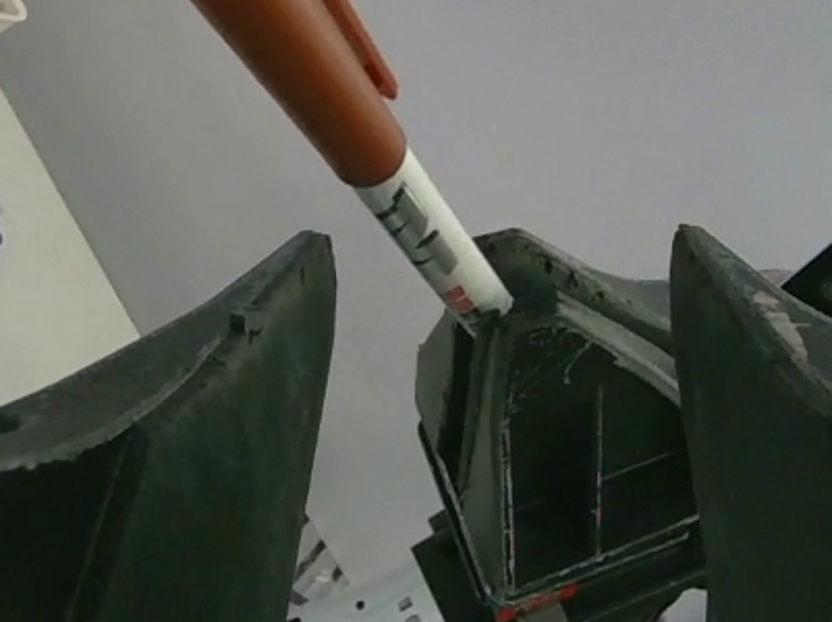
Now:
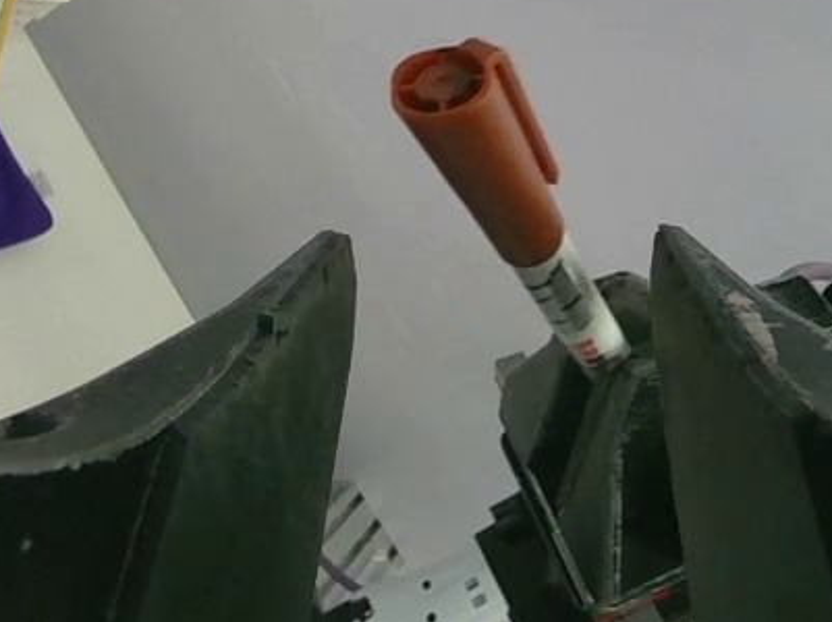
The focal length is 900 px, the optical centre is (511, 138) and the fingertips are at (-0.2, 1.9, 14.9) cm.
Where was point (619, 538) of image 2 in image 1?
[511, 520]
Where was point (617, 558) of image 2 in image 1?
[509, 543]
